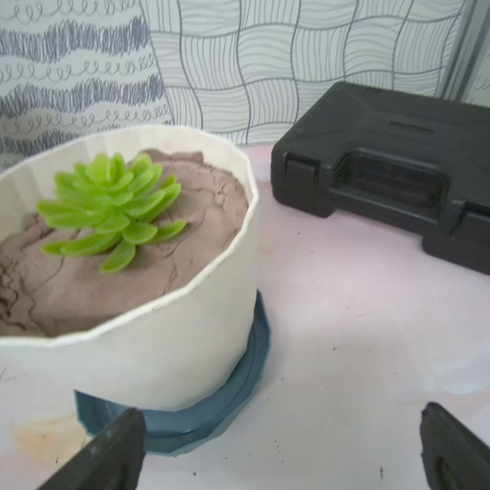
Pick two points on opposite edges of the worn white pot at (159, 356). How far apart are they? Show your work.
Real size ≈ 13.9 cm
Edges: (70, 386), (119, 129)
Size in the image = sqrt((119 - 70)^2 + (386 - 129)^2) = 262 px
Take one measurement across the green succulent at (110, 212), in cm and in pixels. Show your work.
Real size ≈ 5.1 cm
Edges: (102, 154), (118, 270)
Size in the image = sqrt((118 - 102)^2 + (270 - 154)^2) = 117 px
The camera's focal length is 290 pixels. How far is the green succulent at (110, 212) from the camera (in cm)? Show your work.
Distance = focal length * real size / size in the image = 290 * 5.1 / 117 = 12.6 cm
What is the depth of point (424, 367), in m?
0.21
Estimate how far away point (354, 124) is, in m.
0.31
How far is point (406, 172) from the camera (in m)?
0.26
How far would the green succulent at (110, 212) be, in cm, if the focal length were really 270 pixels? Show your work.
Distance = focal length * real size / size in the image = 270 * 5.1 / 117 = 11.8 cm
